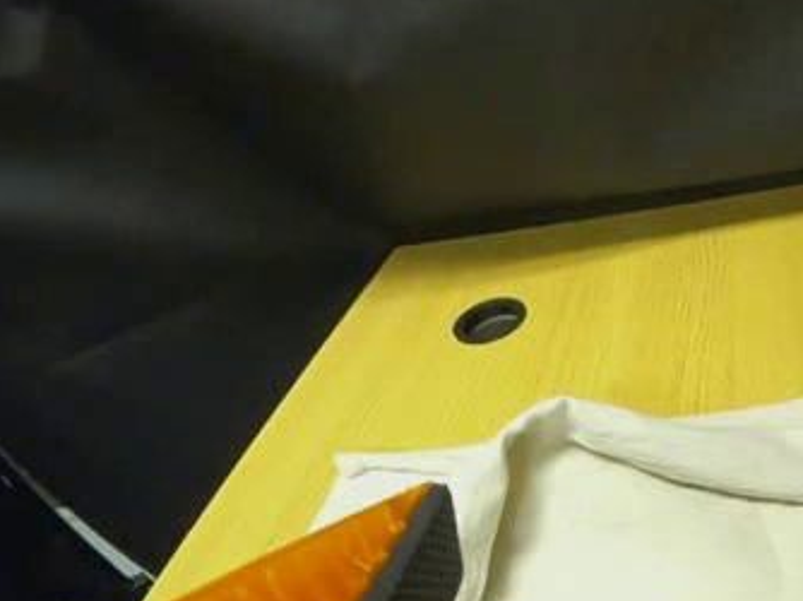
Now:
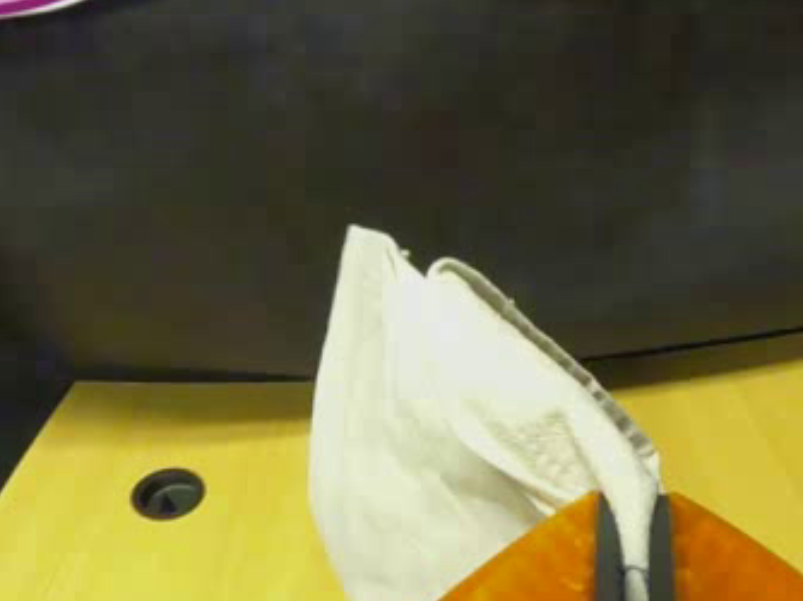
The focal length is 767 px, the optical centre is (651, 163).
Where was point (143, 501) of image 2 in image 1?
[464, 331]
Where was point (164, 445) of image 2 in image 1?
[486, 282]
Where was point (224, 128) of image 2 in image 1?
out of view
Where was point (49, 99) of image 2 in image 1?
out of view
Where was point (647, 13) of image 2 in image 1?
out of view
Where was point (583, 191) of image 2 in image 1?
out of view
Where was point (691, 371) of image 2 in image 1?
out of view
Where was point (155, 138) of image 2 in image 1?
out of view
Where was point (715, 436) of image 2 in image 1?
out of view
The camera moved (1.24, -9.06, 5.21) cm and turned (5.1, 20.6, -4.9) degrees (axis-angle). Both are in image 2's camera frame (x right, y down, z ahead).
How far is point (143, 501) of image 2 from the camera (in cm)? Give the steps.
In image 1: (464, 331)
Lens distortion: too large to triangulate
Estimated depth ≈ 35.6 cm
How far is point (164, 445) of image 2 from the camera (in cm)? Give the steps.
In image 1: (486, 282)
Lens distortion: too large to triangulate
Estimated depth ≈ 40.9 cm
